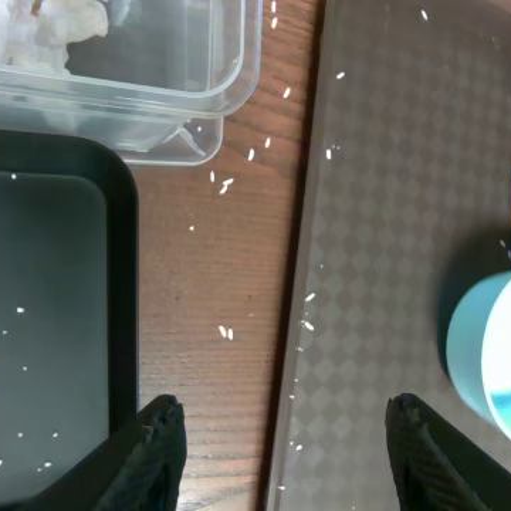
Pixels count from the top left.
Question: Please estimate the fingertips' distance from the black tray seen at (46,222). (Unit: cm) Leave out the unit.
Answer: 17.4

